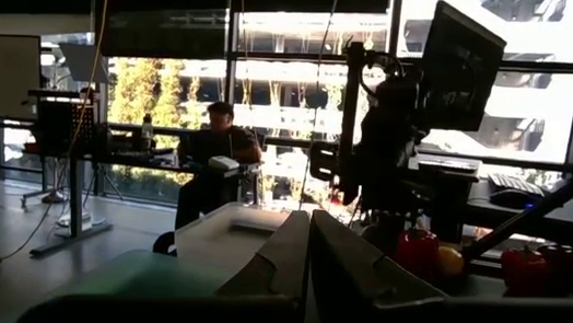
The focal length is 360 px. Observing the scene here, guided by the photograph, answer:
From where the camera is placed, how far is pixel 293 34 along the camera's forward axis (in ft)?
10.26

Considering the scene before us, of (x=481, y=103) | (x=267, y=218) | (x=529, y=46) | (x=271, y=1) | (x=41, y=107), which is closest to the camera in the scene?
(x=267, y=218)

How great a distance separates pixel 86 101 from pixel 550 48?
3.31 meters

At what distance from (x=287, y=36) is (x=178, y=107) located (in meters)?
1.23

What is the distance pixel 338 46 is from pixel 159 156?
1.75m

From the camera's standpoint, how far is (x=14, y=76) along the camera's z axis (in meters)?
3.29

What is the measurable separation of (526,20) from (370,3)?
117.8 centimetres

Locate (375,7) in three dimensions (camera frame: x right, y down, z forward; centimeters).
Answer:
(73.8, -128.2, 296.5)

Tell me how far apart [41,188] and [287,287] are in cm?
441.8

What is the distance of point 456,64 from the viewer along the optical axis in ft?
3.77

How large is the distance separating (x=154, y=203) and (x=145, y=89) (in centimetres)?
114.9

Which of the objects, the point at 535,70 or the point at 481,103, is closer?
the point at 481,103

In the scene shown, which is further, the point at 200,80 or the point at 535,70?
the point at 200,80

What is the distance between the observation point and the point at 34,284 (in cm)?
207.4

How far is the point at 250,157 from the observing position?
2471mm

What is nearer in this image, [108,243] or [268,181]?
[108,243]

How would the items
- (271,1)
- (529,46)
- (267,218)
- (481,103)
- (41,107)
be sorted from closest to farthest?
(267,218) → (481,103) → (41,107) → (529,46) → (271,1)

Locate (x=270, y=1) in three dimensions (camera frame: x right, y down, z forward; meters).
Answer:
(-0.144, -1.412, 3.137)

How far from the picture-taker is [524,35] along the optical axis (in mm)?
2732

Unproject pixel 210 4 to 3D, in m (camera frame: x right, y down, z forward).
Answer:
(-0.703, -1.437, 3.243)

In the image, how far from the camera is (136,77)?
11.346 ft

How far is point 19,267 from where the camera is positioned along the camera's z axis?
2254mm

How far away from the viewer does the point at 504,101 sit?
281.4cm
